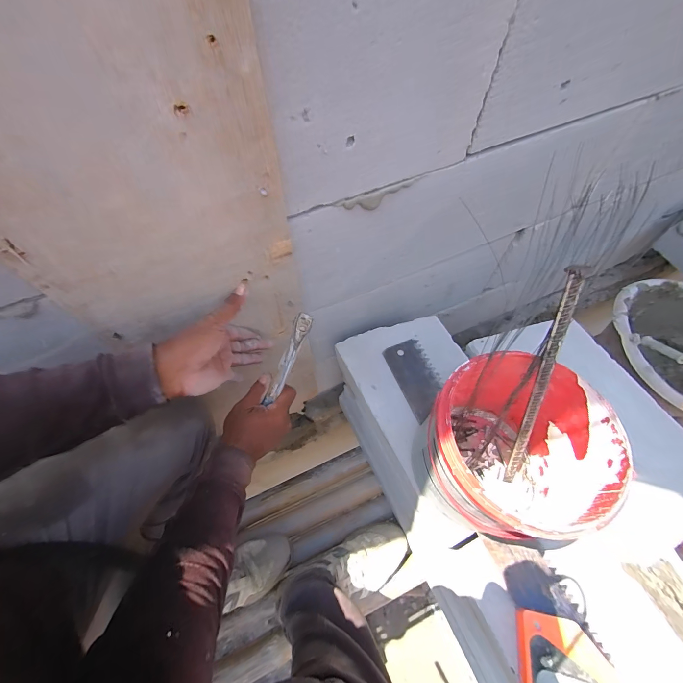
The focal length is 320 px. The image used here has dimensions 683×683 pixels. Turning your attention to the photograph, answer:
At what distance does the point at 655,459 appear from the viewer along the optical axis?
0.48 m

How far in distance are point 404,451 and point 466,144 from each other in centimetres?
41.5

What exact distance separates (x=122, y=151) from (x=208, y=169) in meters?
0.06

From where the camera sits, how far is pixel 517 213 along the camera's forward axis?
555 millimetres

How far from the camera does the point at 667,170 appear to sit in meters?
0.65

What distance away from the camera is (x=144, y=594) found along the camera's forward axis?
31.1 cm

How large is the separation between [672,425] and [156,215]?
0.75 metres

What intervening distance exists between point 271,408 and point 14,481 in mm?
301

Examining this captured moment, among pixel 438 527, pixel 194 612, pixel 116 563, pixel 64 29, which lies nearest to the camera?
pixel 64 29

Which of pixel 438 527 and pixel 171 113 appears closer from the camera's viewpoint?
pixel 171 113

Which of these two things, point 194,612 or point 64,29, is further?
point 194,612

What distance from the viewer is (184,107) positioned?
0.23m

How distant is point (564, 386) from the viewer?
380 millimetres

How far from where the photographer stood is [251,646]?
2.074 feet

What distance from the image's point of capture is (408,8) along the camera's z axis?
0.819ft

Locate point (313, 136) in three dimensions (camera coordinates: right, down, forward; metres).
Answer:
(-0.026, -0.190, 0.302)

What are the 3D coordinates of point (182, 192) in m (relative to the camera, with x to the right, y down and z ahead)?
(-0.139, -0.130, 0.283)

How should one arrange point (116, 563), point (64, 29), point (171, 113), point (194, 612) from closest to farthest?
1. point (64, 29)
2. point (171, 113)
3. point (194, 612)
4. point (116, 563)

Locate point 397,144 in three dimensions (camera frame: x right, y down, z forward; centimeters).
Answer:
(6.0, -21.1, 34.7)

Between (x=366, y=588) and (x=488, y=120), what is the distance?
2.528ft

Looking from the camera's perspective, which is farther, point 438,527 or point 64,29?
point 438,527

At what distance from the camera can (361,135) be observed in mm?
322

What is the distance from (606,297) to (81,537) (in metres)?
1.45
